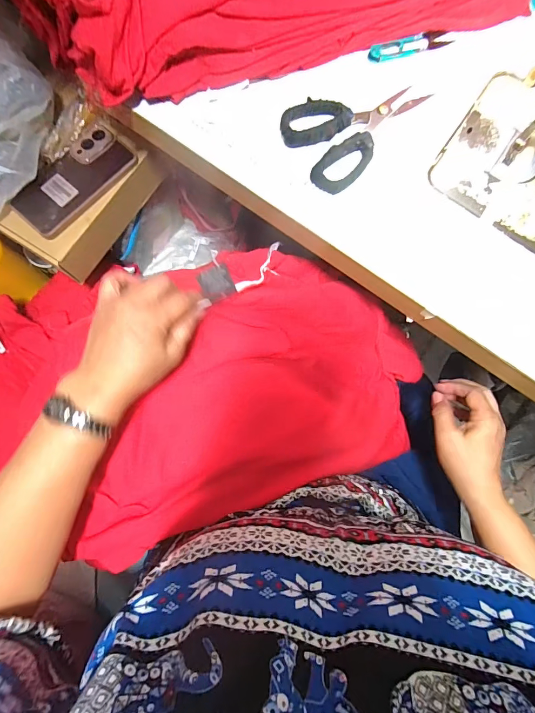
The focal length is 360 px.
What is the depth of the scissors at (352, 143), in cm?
37.8
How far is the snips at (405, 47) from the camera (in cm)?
40.4
